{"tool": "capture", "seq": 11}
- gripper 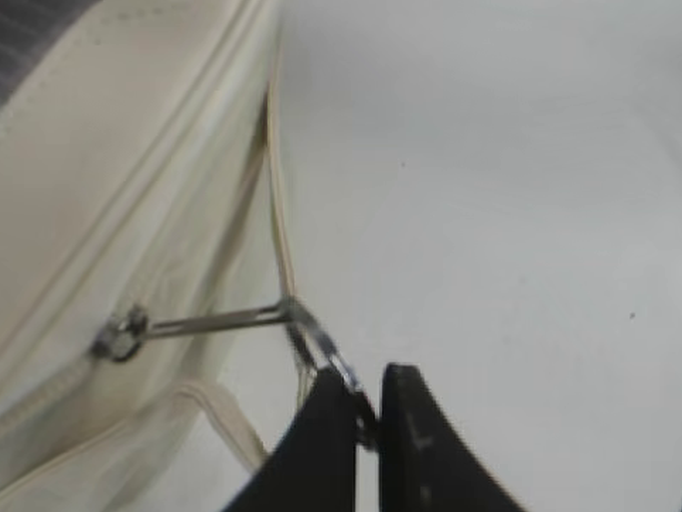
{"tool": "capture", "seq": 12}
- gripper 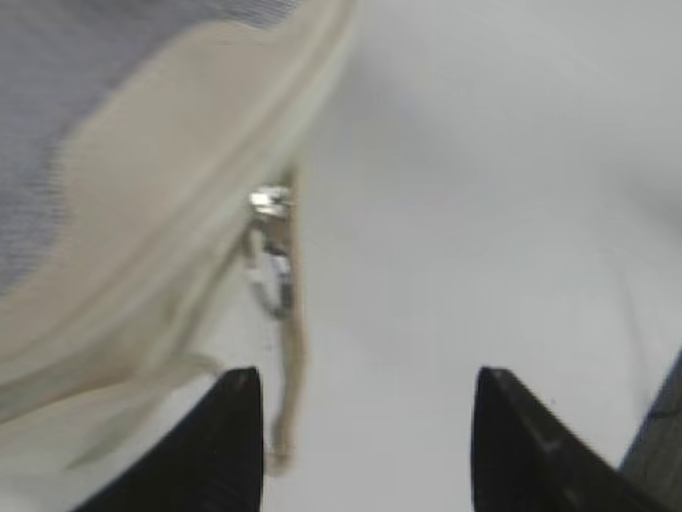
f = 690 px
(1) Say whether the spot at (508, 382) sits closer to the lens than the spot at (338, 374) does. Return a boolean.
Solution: True
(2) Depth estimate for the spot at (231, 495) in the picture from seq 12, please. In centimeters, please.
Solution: 9.6
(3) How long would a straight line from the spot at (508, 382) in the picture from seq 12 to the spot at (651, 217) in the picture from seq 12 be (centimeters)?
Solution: 19.0
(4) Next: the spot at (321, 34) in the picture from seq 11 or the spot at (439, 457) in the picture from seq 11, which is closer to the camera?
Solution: spot at (439, 457) in the picture from seq 11
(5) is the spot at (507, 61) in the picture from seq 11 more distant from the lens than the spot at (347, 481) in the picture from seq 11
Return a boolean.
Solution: True
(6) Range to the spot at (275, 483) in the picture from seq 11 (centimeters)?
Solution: 8.2
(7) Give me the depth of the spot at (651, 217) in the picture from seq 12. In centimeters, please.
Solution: 27.1
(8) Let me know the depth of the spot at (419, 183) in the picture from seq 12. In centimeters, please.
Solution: 25.7
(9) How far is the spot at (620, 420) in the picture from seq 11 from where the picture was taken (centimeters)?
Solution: 24.1
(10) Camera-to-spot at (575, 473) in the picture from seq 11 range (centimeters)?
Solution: 23.5
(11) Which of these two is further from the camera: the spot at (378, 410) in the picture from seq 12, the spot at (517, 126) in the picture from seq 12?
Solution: spot at (517, 126) in the picture from seq 12
